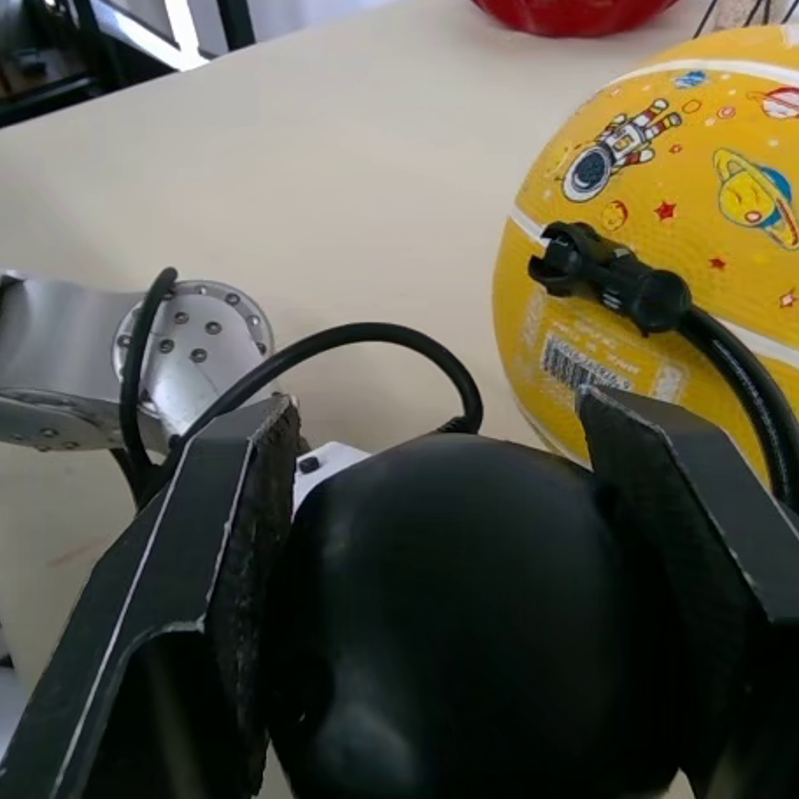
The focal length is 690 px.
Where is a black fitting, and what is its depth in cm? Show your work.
Pixel: (584, 263)
Edge pixels: (545, 249), (686, 311)
Size in pixels = sqrt((686 - 545)**2 + (311 - 249)**2) = 154 px
Real size ~ 3.8 cm
Depth = focal length * real size / size in pixels = 690 * 3.8 / 154 = 17.0 cm
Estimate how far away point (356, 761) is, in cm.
6.3
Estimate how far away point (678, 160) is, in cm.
18.3
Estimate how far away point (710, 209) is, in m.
0.18
